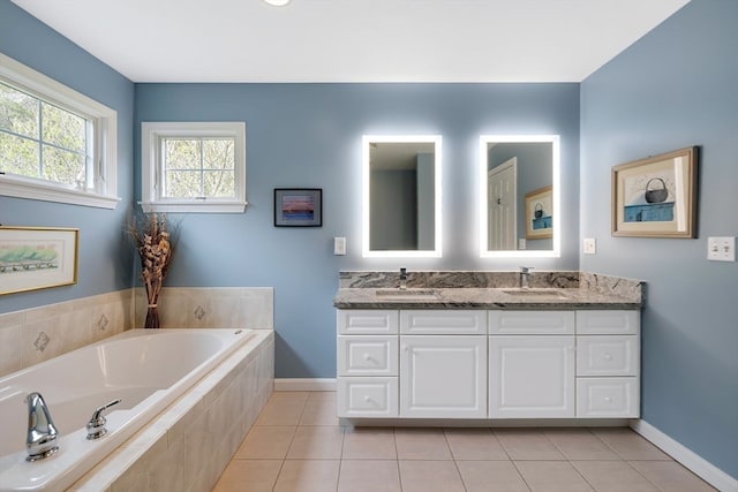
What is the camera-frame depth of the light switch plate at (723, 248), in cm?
159.7
